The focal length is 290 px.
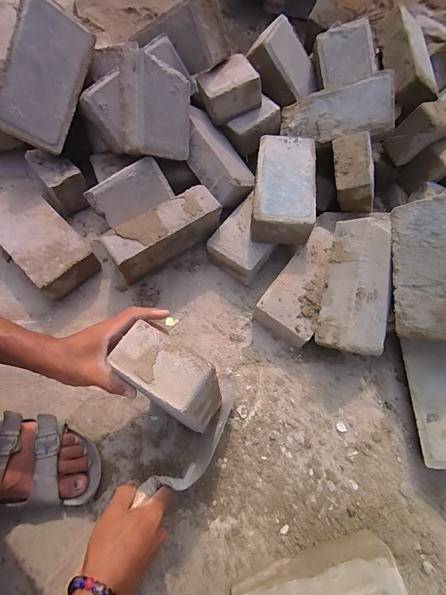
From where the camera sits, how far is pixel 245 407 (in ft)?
1.623

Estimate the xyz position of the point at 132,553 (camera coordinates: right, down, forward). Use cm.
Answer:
(-9.5, 26.7, 30.6)

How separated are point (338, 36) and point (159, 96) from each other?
40.0 cm

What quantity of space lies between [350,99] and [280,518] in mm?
724

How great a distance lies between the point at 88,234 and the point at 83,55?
0.298 meters

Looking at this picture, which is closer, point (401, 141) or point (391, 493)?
point (391, 493)

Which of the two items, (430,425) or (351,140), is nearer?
(430,425)

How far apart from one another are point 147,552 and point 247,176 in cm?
59.8

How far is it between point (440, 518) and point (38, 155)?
2.993 ft

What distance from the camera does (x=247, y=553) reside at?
41.7cm

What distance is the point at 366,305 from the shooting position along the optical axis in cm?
45.3

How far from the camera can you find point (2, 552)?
39.7 centimetres

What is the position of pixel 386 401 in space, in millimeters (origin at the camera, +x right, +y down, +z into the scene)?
(281, 179, 502)

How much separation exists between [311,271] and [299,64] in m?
0.460

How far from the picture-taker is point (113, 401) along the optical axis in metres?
0.489

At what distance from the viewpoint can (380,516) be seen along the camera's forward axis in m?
0.432

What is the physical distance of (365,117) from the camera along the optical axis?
546mm

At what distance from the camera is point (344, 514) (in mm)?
432

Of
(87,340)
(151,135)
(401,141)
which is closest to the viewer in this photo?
(87,340)

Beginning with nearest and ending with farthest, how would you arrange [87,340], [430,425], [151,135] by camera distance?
[87,340], [430,425], [151,135]

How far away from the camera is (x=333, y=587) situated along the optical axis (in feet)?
1.067

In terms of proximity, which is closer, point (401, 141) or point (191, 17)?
point (191, 17)

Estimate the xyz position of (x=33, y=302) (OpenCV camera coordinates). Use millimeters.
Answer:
(-343, 8, 530)
